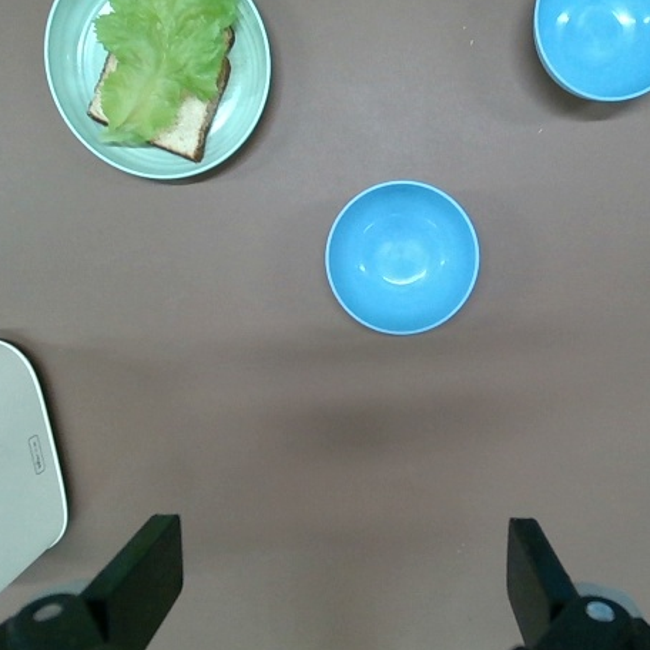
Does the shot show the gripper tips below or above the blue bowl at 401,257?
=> Below.
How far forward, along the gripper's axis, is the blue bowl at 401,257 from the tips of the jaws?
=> 37.0 centimetres forward.
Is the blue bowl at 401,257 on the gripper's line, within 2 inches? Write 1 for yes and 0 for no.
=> 0
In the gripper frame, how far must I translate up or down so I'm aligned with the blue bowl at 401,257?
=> 9.1 centimetres up.
